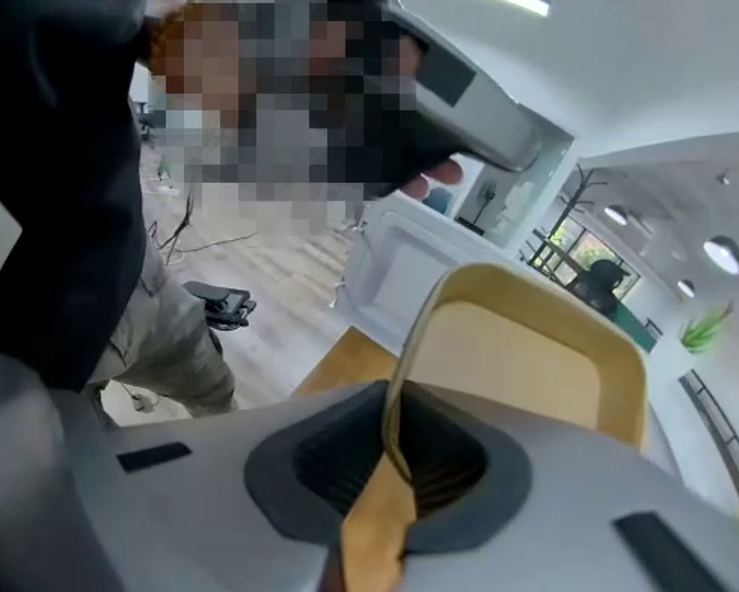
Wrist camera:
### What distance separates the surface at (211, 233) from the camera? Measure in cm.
167.6

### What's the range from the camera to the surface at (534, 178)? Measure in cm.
253.9

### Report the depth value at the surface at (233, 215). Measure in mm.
1938

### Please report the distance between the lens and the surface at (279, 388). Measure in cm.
108.8

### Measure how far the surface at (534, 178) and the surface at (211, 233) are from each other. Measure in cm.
397.7

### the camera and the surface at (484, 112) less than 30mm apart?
nope

